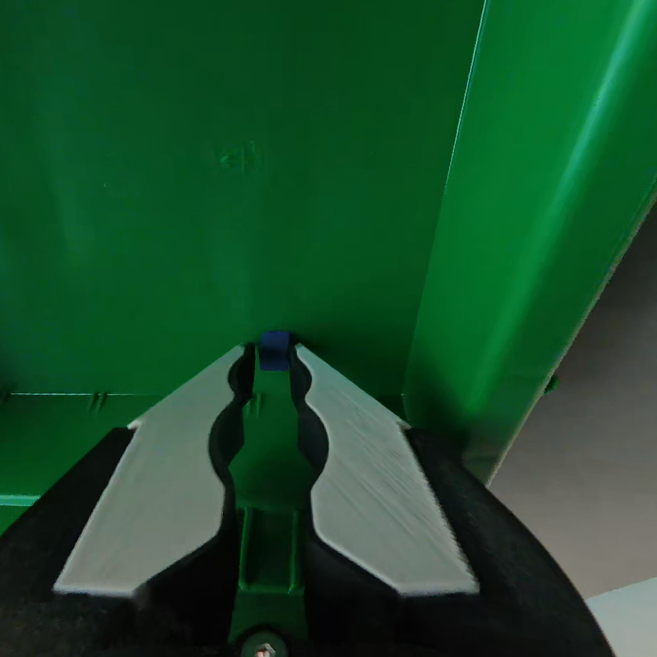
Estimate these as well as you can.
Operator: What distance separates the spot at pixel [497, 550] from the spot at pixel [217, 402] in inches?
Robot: 2.6
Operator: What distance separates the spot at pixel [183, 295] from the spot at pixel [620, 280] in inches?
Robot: 5.5
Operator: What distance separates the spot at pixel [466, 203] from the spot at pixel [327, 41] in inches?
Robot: 1.8
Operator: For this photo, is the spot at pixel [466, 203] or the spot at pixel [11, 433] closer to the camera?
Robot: spot at pixel [466, 203]
